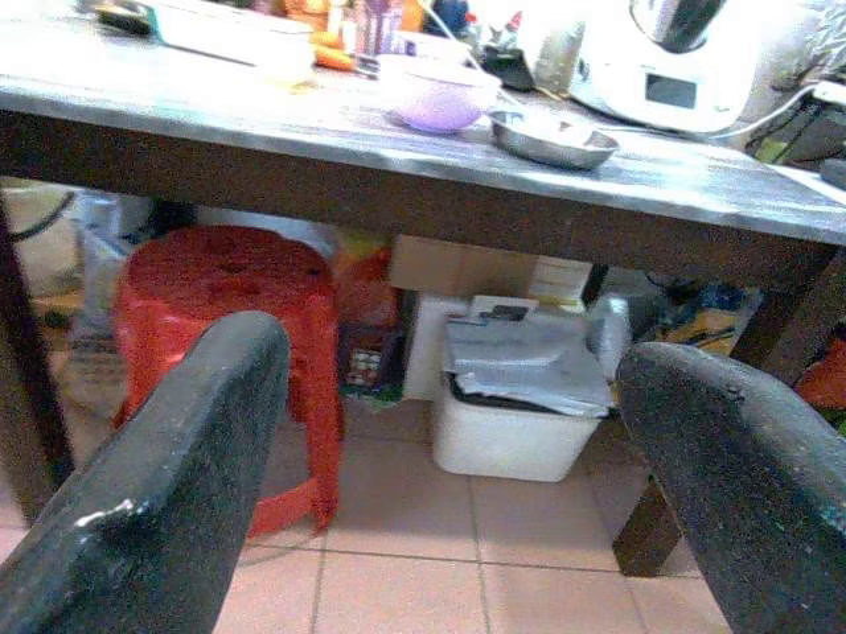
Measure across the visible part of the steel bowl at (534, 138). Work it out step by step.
Real size ≈ 13.0 cm
Edges: (493, 130), (611, 153)
Apparent size = √((611 − 493)² + (153 − 130)²) = 120 px
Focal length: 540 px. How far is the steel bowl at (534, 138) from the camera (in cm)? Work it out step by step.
Distance from the camera = focal length × real size / apparent size = 540 × 13.0 / 120 = 58.5 cm
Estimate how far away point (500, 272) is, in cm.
114.7
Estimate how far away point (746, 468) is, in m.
0.071
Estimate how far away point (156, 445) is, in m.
0.062
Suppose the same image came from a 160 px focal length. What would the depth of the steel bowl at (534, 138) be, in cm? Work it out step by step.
Distance from the camera = focal length × real size / apparent size = 160 × 13.0 / 120 = 17.3 cm
